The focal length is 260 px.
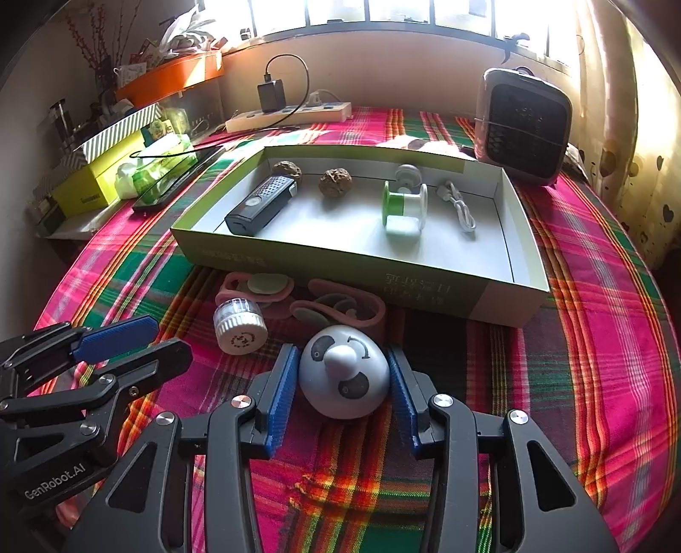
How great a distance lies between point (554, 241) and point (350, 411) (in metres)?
0.221

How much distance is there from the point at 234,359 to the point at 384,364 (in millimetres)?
82

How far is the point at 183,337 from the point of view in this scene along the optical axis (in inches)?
5.66

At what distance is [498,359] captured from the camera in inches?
4.72

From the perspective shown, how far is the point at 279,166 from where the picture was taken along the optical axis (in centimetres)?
21.8

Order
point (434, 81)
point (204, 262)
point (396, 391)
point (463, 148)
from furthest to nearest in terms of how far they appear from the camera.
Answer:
point (434, 81) > point (463, 148) > point (204, 262) > point (396, 391)

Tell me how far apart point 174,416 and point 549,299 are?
0.216 metres

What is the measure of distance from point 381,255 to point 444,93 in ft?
1.677

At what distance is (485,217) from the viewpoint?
193 millimetres

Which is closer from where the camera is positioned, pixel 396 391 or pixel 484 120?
pixel 396 391

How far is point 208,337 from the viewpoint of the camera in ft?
0.470

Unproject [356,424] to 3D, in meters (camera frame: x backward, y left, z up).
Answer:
(-0.108, -0.008, -0.064)

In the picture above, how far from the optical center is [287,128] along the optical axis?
1.257 ft

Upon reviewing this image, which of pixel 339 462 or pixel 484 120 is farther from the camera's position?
pixel 484 120

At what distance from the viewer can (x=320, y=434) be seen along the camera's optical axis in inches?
4.17

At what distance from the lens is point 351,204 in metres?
0.213

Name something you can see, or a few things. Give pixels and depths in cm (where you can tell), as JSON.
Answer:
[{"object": "small dark heater", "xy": [524, 128], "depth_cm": 19.3}, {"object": "open green-and-white box", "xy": [426, 294], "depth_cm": 13.0}, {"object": "charger", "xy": [270, 96], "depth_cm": 39.7}, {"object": "green spool", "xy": [398, 209], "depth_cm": 17.2}, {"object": "yellow box", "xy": [98, 183]}, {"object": "small white jar", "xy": [241, 326], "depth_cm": 11.7}]

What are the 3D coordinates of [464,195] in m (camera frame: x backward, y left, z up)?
(-0.215, -0.118, 0.084)
